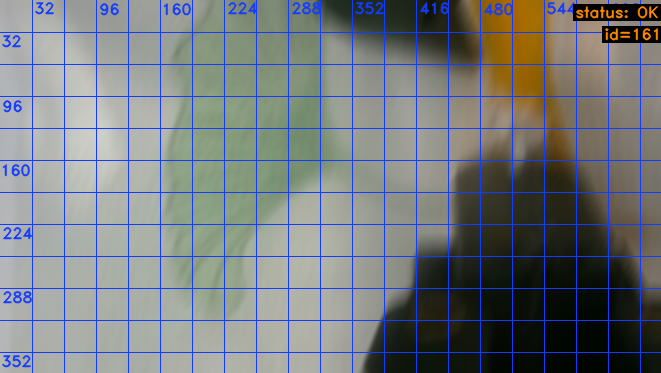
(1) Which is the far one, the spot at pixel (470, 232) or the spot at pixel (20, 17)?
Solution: The spot at pixel (20, 17)
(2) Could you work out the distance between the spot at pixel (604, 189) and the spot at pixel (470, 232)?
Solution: 3.0 cm
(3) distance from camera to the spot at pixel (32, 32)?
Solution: 13.7 cm
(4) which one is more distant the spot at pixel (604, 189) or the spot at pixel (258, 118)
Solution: The spot at pixel (258, 118)
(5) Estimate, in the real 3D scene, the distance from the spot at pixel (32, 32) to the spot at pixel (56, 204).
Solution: 3.3 cm
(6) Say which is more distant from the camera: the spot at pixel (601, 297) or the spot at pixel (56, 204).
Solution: The spot at pixel (56, 204)
